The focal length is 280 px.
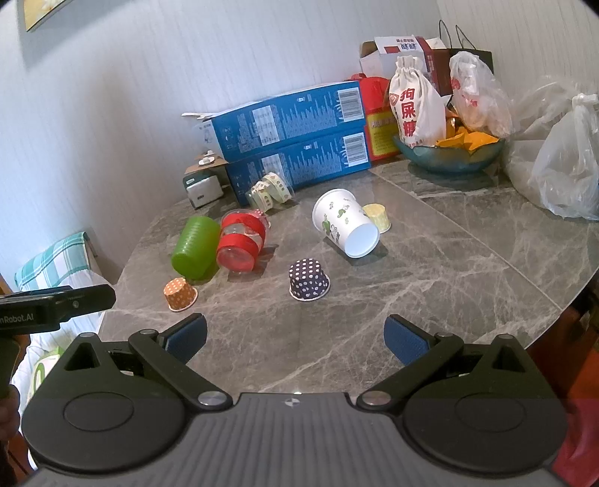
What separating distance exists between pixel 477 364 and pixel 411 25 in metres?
1.026

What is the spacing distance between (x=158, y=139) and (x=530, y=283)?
87.4 cm

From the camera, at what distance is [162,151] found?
70.5cm

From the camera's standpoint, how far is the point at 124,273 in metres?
0.500

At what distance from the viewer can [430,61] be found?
0.605m

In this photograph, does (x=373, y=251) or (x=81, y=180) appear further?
(x=81, y=180)

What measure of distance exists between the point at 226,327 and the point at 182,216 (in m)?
0.441

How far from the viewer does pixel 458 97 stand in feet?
1.296

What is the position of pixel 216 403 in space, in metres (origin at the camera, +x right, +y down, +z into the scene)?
(-0.018, 0.034, 0.054)

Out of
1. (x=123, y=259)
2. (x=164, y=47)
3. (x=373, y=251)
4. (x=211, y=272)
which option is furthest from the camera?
(x=123, y=259)

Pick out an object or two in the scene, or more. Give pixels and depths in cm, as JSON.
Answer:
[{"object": "teal bowl", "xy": [449, 156], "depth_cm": 40.5}, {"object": "white printed paper cup", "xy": [345, 224], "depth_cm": 32.9}, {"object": "purple dotted cup", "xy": [309, 279], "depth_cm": 30.3}, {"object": "green cup", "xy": [195, 248], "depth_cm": 39.0}, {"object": "cloth pouch", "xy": [412, 109], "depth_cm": 42.9}, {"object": "orange dotted cup", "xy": [180, 294], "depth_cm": 34.9}]

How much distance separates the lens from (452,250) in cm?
31.1

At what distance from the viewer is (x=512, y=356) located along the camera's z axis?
0.064 metres

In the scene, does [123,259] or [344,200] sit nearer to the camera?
[344,200]

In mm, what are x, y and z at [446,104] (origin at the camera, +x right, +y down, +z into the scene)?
(331, -324, 491)

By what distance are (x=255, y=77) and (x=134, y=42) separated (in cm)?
38.4

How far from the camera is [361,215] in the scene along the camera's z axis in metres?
0.331

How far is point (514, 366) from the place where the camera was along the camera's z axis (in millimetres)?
62
